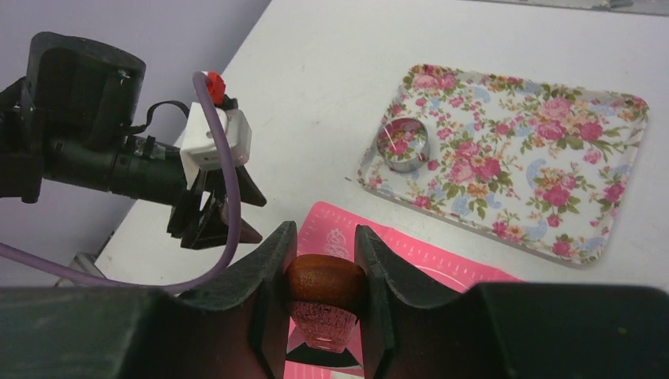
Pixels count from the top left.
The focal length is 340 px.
The spot at [106, 77] appears at a camera distance of 253 millimetres.
The spot at [336, 254] and the spot at [241, 245] are 154 millimetres apart.
Of the two, the spot at [30, 182] and the spot at [336, 254], the one nearest the camera is the spot at [30, 182].
The spot at [523, 216] and the spot at [155, 66] differ in depth, and the closer of them is the spot at [523, 216].
Of the two, the spot at [241, 245] and the spot at [591, 223], the farther is the spot at [241, 245].
